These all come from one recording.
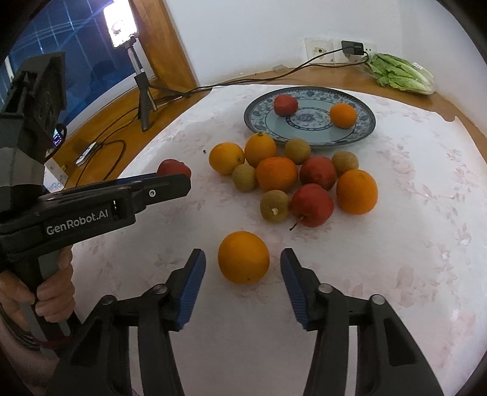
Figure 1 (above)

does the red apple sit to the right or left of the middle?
left

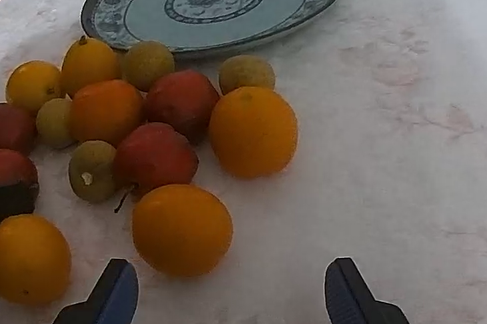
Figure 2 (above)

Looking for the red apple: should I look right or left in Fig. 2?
left

